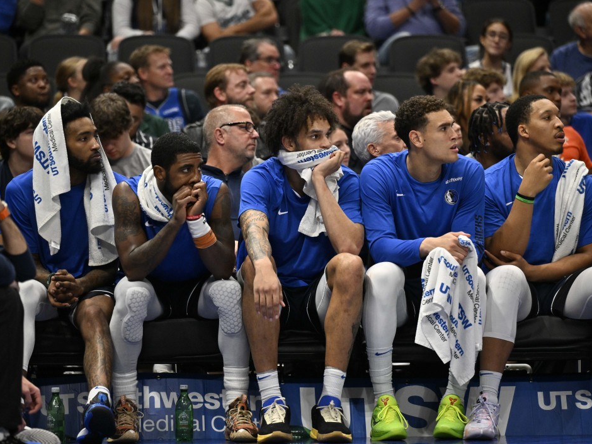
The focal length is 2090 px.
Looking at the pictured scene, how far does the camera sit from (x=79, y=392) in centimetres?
1029

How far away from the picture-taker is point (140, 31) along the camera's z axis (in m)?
18.8

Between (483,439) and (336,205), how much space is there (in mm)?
1335

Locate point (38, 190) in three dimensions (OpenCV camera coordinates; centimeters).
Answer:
(-130, -16, 1055)

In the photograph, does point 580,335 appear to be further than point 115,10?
No

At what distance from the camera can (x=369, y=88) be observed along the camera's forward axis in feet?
46.3

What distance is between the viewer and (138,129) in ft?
46.9

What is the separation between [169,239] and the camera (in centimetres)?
969

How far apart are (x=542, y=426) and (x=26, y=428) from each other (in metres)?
2.82

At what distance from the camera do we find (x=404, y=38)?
60.2 feet

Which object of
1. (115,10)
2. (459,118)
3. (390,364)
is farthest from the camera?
(115,10)

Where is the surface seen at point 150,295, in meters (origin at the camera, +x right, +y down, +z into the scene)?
(-0.69, 0.35, 9.90)

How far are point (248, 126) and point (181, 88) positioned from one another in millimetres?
5444

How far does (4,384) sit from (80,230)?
10.3ft

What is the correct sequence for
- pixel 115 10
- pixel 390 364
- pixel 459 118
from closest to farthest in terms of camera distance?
1. pixel 390 364
2. pixel 459 118
3. pixel 115 10

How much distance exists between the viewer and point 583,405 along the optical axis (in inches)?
401

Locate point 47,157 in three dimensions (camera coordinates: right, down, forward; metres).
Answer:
(-1.25, -0.33, 10.51)

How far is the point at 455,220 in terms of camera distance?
10.3 m

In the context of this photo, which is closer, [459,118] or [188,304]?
[188,304]

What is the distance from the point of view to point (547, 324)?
10178 millimetres

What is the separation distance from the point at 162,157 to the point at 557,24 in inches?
423

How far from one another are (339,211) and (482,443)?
137cm

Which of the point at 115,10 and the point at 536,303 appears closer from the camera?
the point at 536,303
